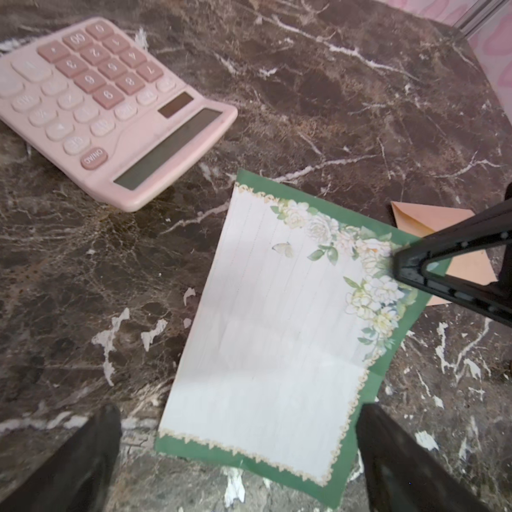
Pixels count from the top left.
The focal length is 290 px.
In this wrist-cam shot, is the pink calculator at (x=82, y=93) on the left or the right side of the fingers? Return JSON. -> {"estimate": "left"}
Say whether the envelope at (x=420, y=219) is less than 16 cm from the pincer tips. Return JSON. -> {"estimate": false}
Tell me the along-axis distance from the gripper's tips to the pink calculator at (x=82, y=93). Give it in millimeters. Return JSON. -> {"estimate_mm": 167}
